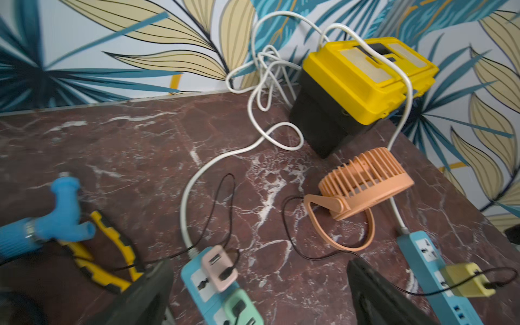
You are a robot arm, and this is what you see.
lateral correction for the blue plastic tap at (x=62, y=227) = left
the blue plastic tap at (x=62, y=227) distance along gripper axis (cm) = 10
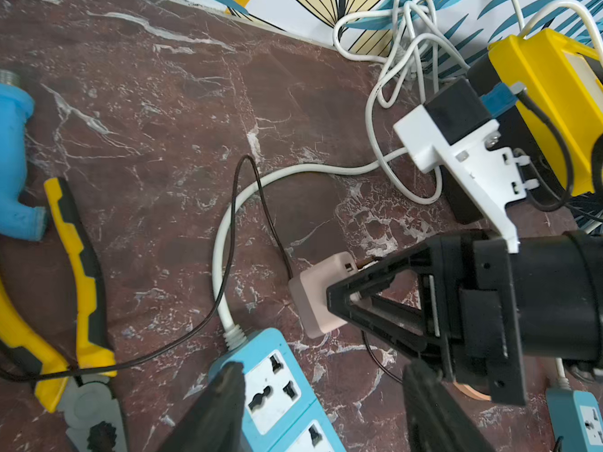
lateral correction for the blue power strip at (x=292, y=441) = left
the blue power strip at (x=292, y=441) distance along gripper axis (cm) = 5
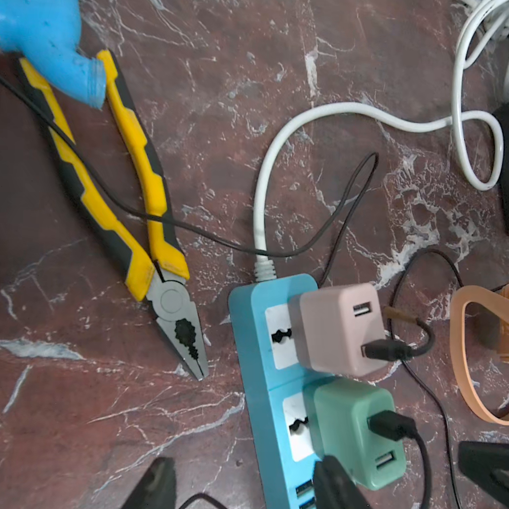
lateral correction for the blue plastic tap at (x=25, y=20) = left
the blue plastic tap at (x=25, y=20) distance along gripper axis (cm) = 12
